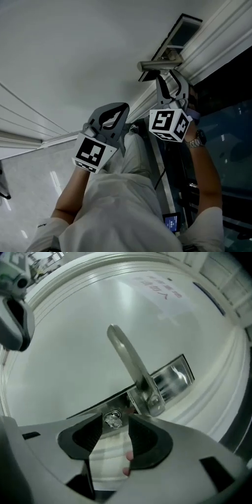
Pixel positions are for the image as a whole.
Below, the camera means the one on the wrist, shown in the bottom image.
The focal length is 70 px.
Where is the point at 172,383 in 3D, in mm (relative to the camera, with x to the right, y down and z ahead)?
(99, 11, 149)

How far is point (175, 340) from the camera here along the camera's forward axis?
0.158m

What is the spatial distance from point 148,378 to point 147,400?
0.090 ft

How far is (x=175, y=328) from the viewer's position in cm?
15.9

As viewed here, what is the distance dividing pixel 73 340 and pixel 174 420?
0.954 feet

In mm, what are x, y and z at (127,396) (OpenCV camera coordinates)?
(3, 37, 143)

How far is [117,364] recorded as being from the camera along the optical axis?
0.503 feet

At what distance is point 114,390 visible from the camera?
5.99 inches

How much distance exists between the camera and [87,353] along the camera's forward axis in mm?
152

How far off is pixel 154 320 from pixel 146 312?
3.1 cm

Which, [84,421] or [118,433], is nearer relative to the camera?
[84,421]

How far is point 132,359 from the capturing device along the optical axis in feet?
0.278

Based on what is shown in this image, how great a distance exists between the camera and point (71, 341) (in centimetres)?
15.0

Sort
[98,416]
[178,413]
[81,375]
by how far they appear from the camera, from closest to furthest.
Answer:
[98,416] < [178,413] < [81,375]

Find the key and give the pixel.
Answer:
[113,419]

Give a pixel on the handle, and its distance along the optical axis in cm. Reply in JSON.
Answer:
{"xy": [129, 358], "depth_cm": 8.5}

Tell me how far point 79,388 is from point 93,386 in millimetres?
36

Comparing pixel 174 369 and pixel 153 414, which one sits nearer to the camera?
pixel 153 414

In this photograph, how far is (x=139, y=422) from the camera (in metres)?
0.075
